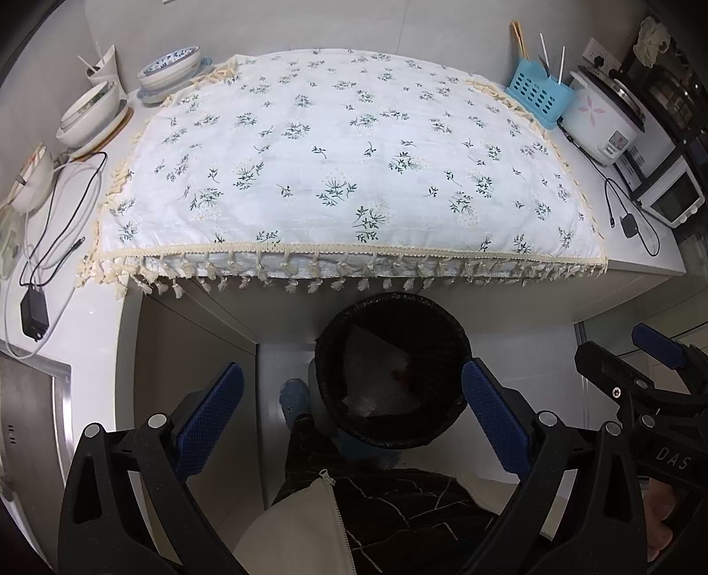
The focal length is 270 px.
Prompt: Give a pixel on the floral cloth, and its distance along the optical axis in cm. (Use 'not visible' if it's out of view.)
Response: (345, 151), 33 centimetres

